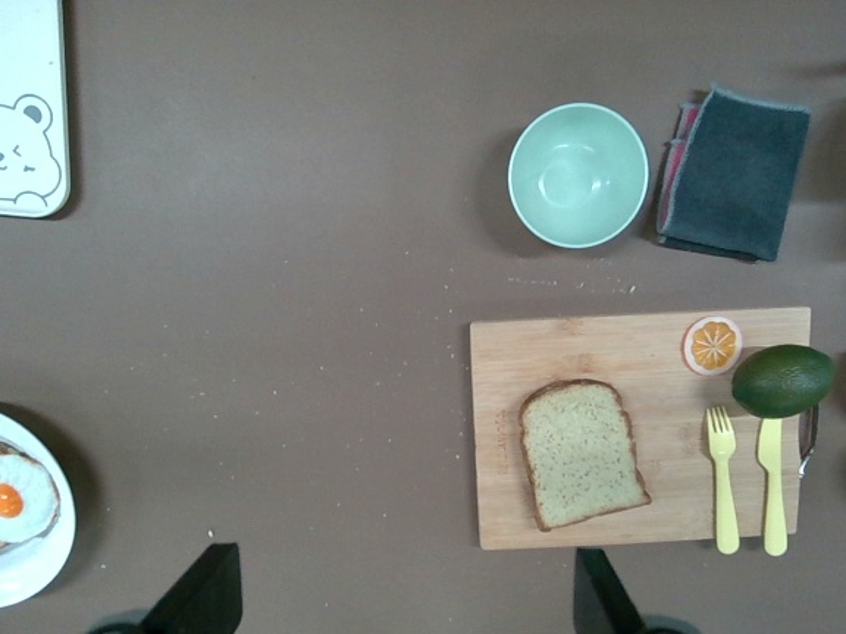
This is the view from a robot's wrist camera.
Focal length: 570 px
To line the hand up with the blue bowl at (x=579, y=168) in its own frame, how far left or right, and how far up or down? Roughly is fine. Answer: Right by 13 centimetres; up by 19 centimetres.
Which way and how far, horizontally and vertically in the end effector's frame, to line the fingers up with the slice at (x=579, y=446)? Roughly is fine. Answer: Right by 14 centimetres; down by 7 centimetres.
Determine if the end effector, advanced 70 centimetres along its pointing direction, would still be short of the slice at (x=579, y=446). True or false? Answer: False.
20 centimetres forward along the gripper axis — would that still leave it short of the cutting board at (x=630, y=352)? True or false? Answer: True.
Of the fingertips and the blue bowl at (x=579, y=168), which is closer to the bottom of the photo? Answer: The fingertips.
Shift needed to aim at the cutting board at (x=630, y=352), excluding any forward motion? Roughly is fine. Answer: Right by 19 centimetres; up by 2 centimetres.
